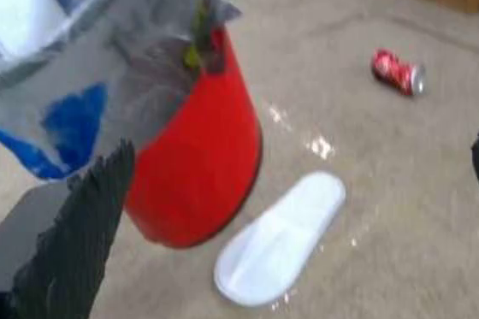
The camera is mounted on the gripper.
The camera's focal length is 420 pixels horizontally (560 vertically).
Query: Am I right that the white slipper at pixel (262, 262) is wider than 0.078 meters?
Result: yes
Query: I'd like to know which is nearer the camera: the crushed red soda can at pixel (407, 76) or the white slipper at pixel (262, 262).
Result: the white slipper
